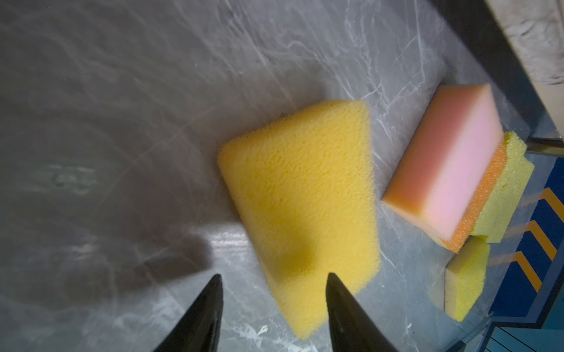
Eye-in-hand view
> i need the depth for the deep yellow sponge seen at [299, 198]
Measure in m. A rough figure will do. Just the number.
0.09
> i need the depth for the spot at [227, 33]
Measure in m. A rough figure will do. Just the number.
0.08
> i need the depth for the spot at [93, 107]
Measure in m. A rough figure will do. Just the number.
0.07
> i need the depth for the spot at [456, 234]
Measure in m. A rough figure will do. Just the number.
0.20
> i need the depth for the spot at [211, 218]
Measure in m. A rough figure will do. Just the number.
0.10
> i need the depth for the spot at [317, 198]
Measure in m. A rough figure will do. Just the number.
0.09
